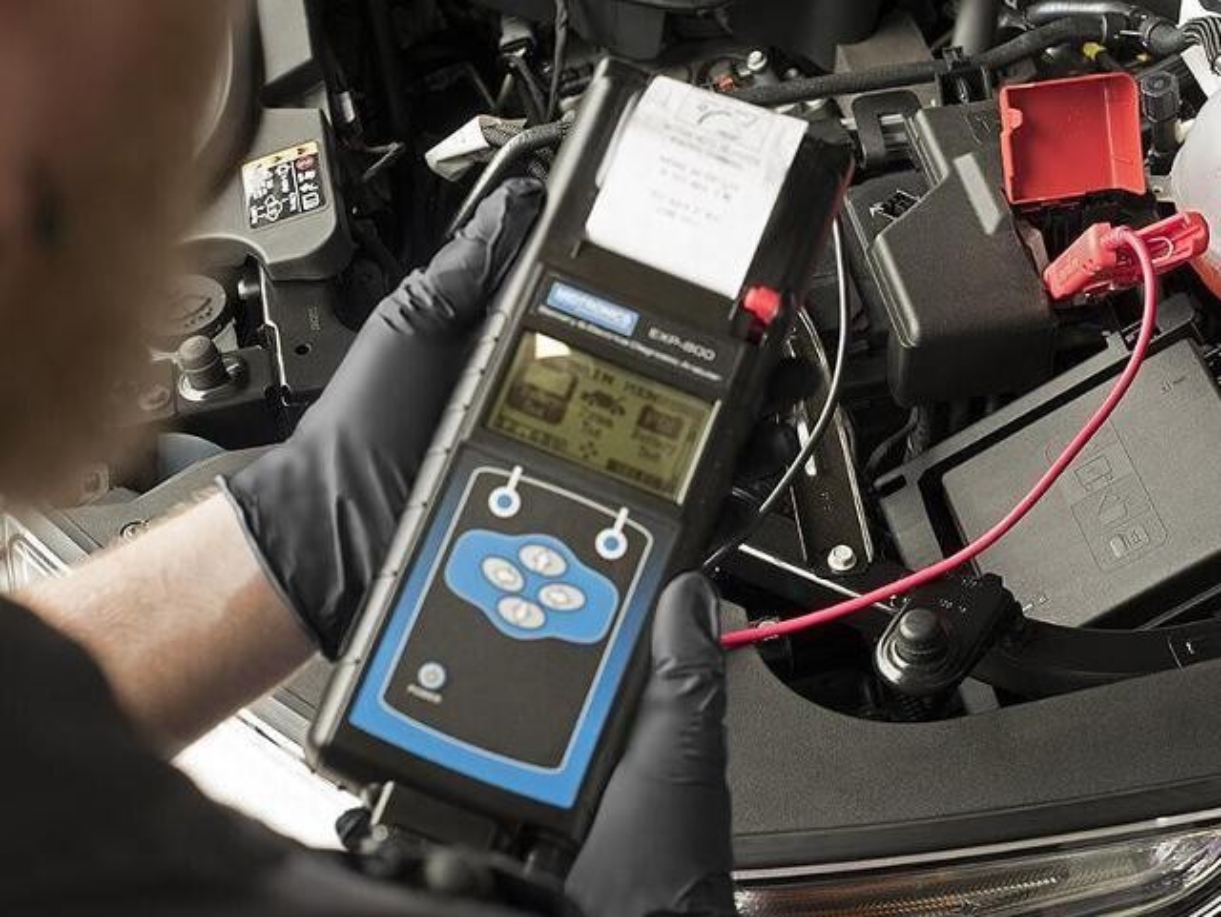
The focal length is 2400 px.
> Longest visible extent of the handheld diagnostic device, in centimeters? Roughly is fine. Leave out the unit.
28
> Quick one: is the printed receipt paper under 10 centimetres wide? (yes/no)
yes
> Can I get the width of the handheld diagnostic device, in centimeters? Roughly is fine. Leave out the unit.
12
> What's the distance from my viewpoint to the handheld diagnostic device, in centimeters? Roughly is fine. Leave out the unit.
86
